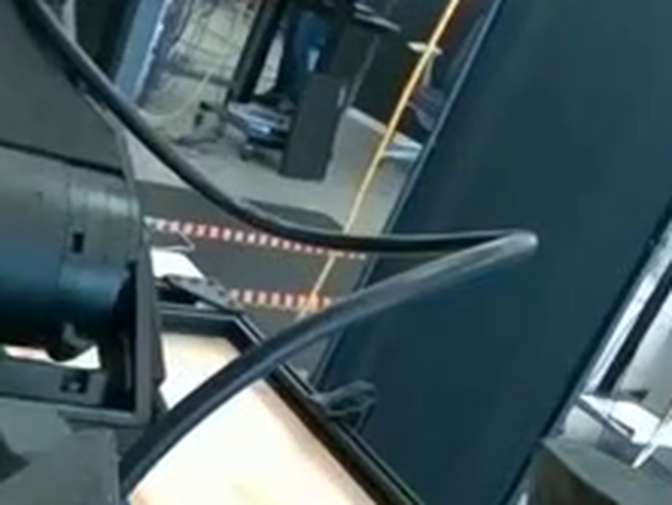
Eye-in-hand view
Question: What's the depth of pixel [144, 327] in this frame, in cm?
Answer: Approx. 28.4 cm

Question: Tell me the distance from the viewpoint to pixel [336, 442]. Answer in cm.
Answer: Approx. 79.5 cm

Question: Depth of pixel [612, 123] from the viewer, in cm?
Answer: Approx. 211.2 cm

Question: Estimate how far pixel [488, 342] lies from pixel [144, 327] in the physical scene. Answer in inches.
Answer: Approx. 79.6 in

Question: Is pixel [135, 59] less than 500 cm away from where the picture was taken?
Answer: Yes

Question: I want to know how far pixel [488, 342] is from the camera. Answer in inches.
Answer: Approx. 88.9 in

